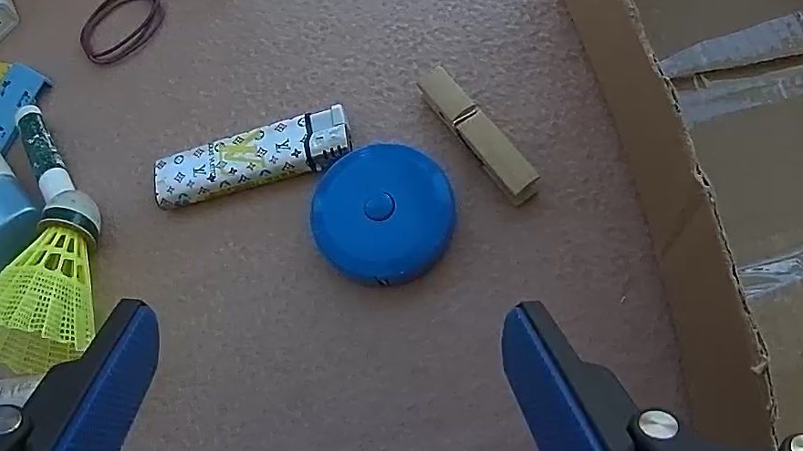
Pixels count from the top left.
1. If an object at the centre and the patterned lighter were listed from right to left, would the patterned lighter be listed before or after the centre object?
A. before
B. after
B. after
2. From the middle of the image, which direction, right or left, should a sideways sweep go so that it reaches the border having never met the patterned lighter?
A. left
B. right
B. right
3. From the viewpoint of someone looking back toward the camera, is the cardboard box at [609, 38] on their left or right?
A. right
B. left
B. left
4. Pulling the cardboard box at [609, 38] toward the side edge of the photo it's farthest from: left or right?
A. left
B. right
A. left
